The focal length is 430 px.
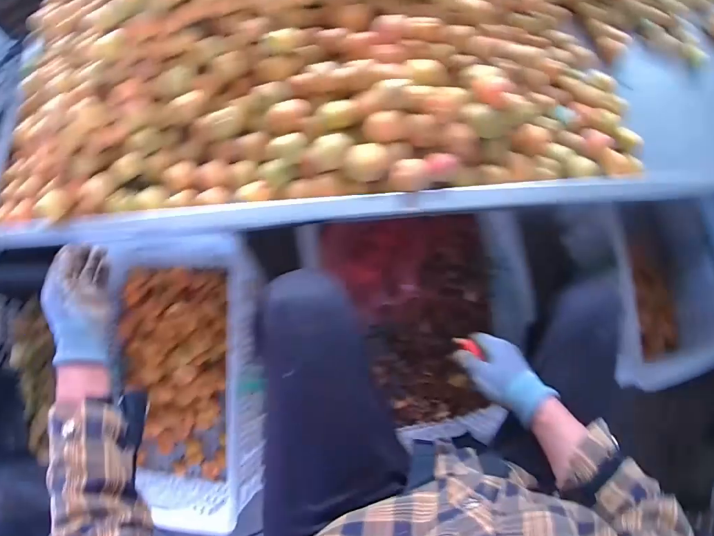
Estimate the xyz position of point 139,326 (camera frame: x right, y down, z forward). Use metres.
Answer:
(-0.457, 0.135, 0.817)

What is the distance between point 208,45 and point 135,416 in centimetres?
51.7

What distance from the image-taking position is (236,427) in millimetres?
625

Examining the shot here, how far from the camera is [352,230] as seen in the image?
2.594ft

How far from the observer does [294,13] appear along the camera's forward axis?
1.771 feet

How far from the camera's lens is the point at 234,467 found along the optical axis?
0.600 m

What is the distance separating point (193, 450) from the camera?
83.2cm

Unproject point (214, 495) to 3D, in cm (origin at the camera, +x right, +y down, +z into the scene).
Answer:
(-25.3, 45.6, 71.9)

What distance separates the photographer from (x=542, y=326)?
550mm

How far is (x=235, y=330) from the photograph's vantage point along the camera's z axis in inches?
25.70

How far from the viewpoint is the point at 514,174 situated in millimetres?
528

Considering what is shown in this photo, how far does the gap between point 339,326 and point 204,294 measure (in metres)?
0.480

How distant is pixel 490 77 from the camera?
51.0cm

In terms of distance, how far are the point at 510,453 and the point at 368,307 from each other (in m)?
0.423

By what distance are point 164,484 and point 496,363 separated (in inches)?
28.13

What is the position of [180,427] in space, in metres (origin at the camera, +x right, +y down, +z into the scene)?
(-0.368, 0.362, 0.831)
